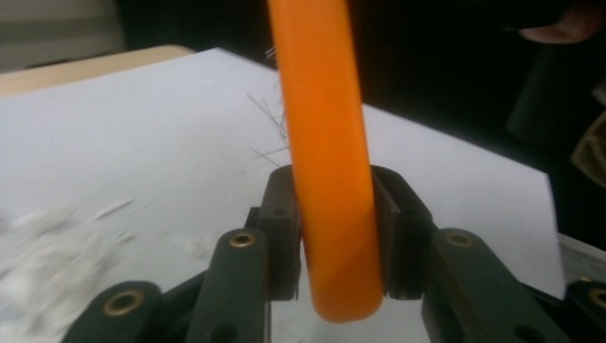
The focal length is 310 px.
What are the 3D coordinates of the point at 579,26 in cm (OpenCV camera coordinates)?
(9.4, -4.9, 10.5)

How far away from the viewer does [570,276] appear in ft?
0.791

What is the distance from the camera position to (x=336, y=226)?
0.279 ft

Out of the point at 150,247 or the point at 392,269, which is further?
the point at 150,247

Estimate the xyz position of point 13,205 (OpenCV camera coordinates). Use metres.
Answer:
(-0.188, 0.022, 0.200)

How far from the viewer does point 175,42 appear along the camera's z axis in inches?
47.89

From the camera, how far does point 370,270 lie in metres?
0.086

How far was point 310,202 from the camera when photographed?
0.086m

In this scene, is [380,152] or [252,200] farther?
[380,152]

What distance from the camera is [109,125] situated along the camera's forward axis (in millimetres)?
289

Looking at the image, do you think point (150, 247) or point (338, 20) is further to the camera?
point (150, 247)

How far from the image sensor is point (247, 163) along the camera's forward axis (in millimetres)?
282

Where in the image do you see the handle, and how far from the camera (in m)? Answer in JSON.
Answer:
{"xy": [325, 143], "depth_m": 0.084}

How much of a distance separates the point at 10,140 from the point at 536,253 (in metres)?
0.435

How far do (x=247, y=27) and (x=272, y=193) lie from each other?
1.101m

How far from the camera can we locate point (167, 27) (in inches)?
46.96

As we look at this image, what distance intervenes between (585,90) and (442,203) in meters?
0.174

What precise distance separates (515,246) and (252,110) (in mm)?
292
